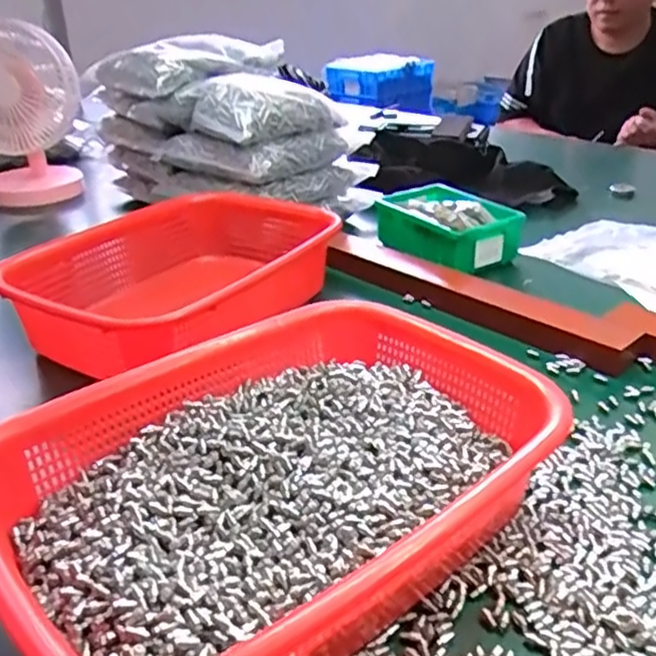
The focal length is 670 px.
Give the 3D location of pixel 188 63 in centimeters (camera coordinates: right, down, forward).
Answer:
(-17.0, -32.1, 81.2)

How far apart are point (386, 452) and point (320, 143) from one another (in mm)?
510

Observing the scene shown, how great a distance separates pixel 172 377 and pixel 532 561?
23.1 cm

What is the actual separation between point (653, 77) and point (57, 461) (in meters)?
1.923

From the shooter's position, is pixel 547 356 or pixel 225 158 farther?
pixel 225 158

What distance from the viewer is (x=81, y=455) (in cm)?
37.9

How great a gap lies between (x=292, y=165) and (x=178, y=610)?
0.577 meters

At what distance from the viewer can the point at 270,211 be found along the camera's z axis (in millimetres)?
757

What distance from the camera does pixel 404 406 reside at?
40.4 centimetres

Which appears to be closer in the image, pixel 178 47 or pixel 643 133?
pixel 178 47

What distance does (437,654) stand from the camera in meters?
0.303

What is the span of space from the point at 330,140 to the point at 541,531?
0.568 m

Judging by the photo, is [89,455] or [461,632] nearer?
[461,632]

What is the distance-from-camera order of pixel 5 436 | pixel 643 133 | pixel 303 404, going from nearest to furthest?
pixel 5 436
pixel 303 404
pixel 643 133

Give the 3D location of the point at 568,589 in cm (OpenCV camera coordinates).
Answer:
(12.0, 13.1, 33.3)

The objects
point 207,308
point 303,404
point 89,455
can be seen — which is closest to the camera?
point 89,455

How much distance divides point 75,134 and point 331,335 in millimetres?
854

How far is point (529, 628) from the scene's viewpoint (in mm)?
314

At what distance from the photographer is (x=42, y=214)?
0.880 meters

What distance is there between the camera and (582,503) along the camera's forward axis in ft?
1.270

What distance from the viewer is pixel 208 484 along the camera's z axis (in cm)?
36.0

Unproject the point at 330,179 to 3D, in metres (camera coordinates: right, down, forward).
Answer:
(0.004, -0.183, 0.820)

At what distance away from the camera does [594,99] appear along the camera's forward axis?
1880mm
